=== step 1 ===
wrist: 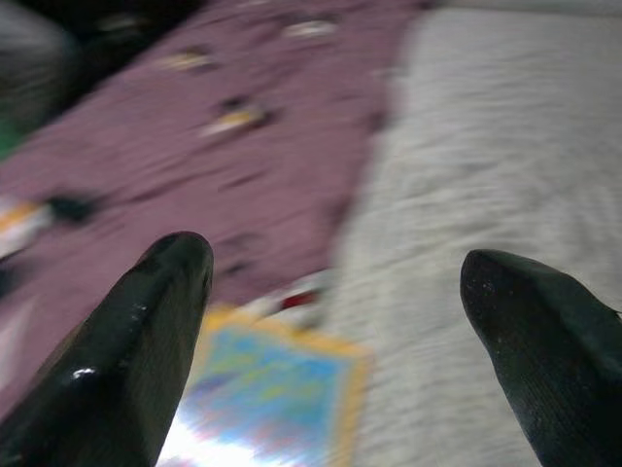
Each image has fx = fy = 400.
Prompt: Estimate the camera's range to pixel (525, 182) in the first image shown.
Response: approx. 0.568 m

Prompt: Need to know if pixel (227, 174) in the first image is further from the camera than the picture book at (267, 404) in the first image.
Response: yes

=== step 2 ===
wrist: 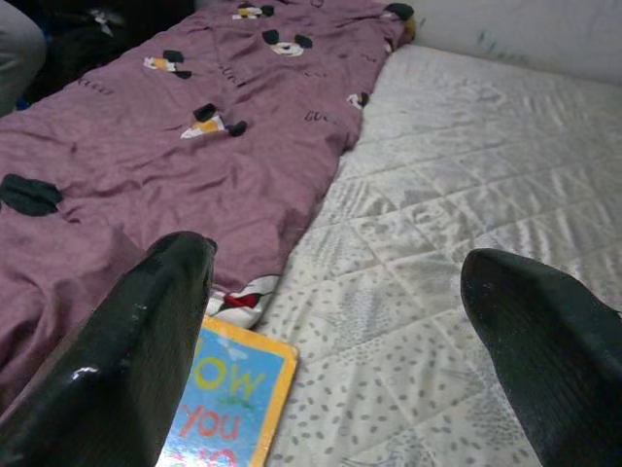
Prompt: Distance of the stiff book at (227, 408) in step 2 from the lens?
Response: approx. 0.366 m

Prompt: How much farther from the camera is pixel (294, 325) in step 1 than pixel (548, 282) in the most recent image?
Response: 0.323 m

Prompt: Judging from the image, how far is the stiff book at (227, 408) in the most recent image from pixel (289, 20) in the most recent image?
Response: approx. 1.074 m

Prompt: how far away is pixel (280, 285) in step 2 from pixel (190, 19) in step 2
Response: approx. 0.957 m

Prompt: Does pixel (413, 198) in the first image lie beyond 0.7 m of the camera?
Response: no

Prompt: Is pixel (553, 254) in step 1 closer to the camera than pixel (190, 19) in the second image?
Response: yes

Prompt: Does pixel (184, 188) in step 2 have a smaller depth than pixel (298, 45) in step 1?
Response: yes

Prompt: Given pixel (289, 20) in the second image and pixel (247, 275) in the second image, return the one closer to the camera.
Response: pixel (247, 275) in the second image

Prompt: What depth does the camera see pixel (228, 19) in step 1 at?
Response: approx. 1.011 m

